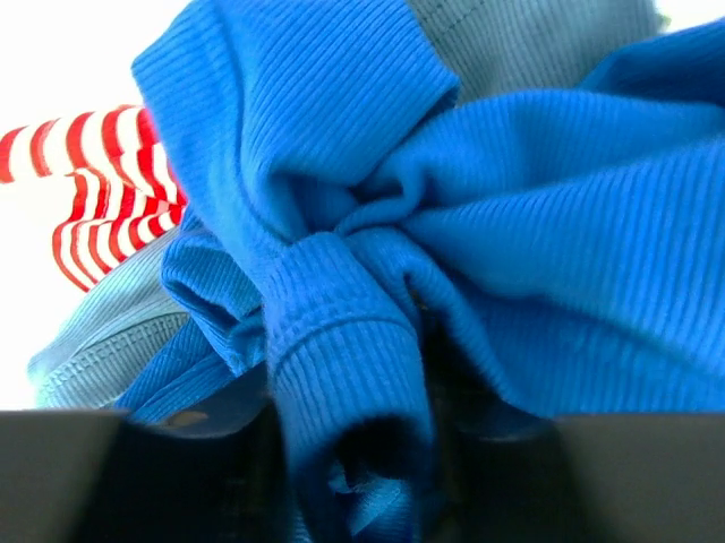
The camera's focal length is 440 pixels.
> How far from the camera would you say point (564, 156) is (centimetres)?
9.9 cm
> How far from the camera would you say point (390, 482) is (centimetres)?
9.2 cm
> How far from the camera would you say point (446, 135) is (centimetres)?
9.8 cm
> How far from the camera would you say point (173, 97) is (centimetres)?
10.3 cm
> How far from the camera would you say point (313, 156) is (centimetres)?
9.5 cm
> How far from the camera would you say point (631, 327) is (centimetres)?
9.1 cm
